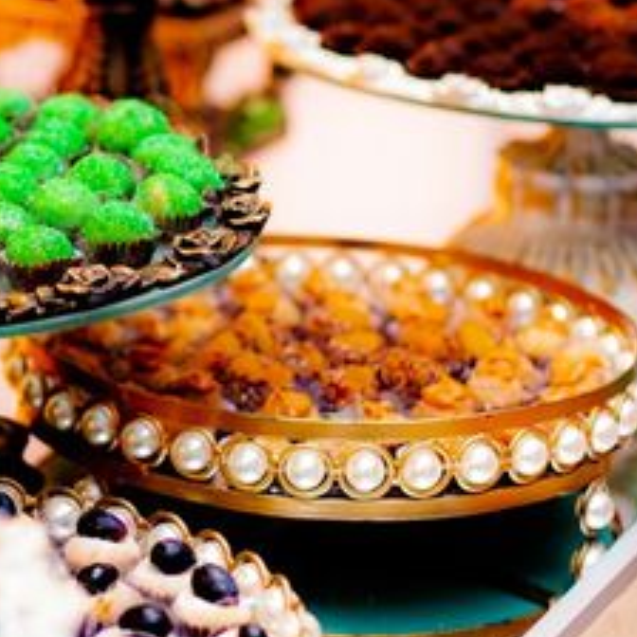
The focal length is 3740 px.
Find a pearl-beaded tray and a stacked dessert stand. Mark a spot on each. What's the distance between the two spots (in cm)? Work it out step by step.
Pearl-beaded tray: at (331, 445), depth ≈ 150.5 cm
Stacked dessert stand: at (376, 487), depth ≈ 150.2 cm
Offset across the image ≈ 2.5 cm
Depth offset = 150.5 - 150.2 = 0.3 cm
Straight-line distance = √(offset across the image² + depth offset²) = √(2.5² + 0.3²) = 2.5 cm
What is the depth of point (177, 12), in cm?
219.4
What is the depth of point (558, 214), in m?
1.988
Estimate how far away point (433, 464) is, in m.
1.506
